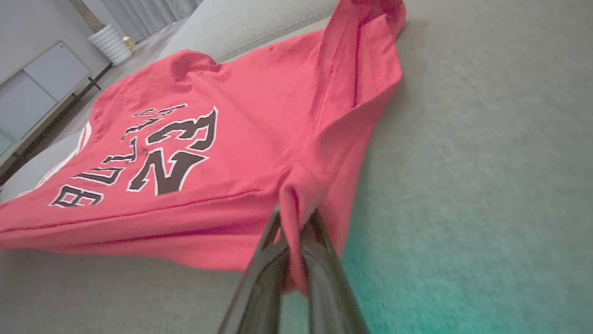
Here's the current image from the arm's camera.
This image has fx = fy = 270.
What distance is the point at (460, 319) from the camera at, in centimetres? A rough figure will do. 9 cm
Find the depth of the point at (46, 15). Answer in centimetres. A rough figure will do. 256 cm
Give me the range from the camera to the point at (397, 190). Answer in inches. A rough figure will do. 5 in
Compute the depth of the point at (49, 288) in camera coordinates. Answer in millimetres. 181 mm
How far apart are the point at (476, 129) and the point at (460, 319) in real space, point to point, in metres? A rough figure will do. 0.09 m
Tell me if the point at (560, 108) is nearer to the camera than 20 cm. Yes
